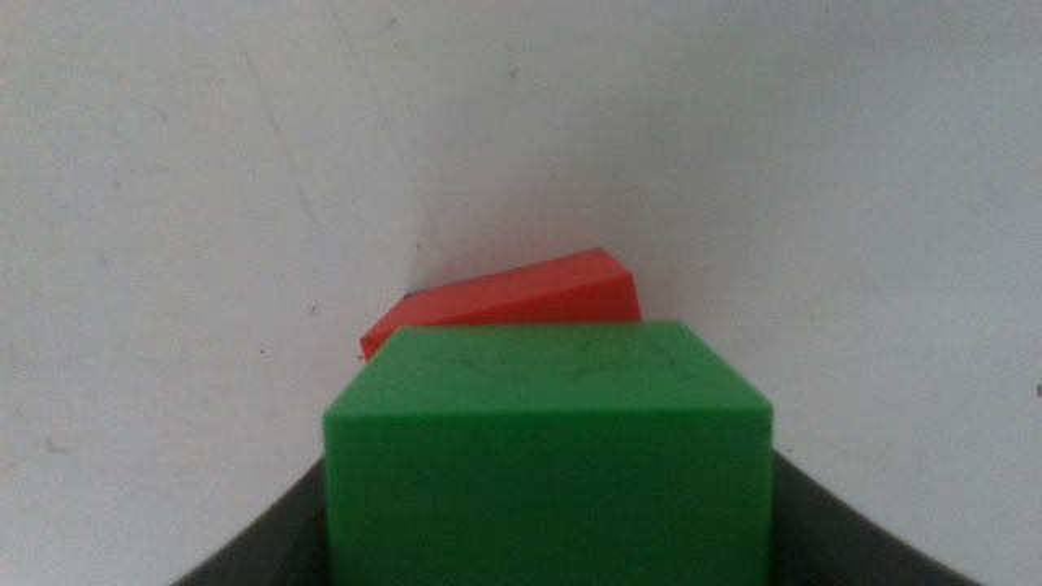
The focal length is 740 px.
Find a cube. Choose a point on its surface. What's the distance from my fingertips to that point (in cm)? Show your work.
Where the fingertips would meet: at (552, 473), depth ≈ 11.9 cm
Cube: at (547, 450), depth ≈ 9.3 cm
Ahead = object depth - fingertip depth = 9.3 - 11.9 = -2.6 cm
Right of the fingertips ≈ -0.1 cm
Down from the fingertips ≈ -0.9 cm
Distance = √(ahead² + right² + down²) = √((-2.6)² + (-0.1)² + (-0.9)²) = 2.8 cm
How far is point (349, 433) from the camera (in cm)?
9.1
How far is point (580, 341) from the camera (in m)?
0.135
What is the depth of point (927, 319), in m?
0.173
